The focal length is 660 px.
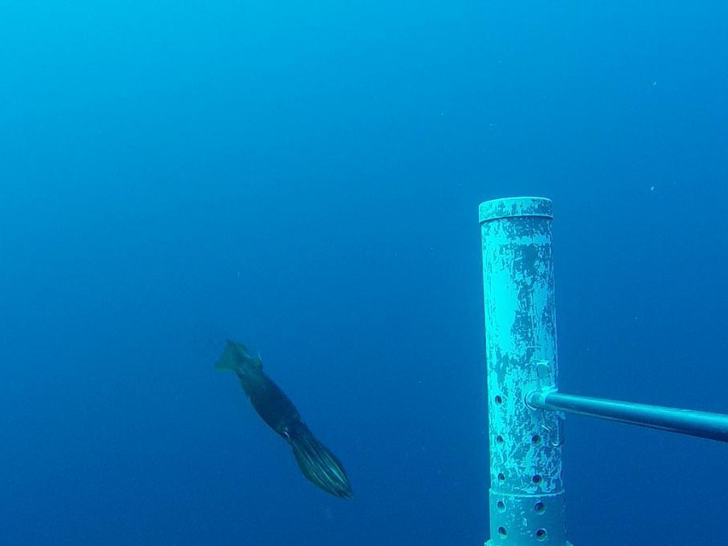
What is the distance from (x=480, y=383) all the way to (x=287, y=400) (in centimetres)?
433

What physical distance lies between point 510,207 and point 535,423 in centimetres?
24

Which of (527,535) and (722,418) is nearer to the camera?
(722,418)

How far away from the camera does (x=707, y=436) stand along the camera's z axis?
50 cm

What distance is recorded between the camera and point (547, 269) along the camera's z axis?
0.75 metres

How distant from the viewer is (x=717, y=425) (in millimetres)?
482

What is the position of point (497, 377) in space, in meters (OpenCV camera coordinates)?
(0.15, 0.12, 0.75)

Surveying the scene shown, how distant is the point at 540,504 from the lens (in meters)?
0.73

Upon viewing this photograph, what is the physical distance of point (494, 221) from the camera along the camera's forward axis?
0.75 m

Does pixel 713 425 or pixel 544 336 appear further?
pixel 544 336

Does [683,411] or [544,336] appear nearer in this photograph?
[683,411]

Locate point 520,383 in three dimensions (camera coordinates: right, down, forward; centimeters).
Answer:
(17, 12, 73)

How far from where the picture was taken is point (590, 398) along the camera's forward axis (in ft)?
2.05

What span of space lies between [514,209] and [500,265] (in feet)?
0.21

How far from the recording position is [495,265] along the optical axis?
76 centimetres

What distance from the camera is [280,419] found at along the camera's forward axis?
1.24m

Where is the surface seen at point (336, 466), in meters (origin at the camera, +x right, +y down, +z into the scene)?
(-0.05, 0.36, 1.22)

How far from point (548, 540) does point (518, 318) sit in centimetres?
24

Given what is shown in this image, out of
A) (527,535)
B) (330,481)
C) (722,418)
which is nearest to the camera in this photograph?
(722,418)

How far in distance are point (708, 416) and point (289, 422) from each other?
2.80 feet

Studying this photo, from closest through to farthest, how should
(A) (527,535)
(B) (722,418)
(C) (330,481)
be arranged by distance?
(B) (722,418) < (A) (527,535) < (C) (330,481)

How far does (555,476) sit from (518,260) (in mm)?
239

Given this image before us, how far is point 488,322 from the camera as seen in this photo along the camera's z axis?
0.78 m
